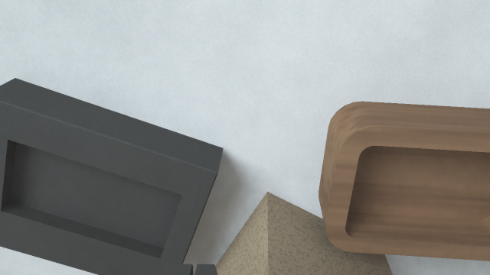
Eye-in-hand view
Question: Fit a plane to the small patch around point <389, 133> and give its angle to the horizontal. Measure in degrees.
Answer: 0

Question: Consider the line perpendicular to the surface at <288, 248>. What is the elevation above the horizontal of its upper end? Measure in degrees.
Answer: 0

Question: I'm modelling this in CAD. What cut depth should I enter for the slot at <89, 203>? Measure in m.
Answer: 0.006

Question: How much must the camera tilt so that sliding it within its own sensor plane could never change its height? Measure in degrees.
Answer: 26

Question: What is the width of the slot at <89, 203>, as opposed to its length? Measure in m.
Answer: 0.032

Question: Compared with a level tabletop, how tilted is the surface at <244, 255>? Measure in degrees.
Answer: 90

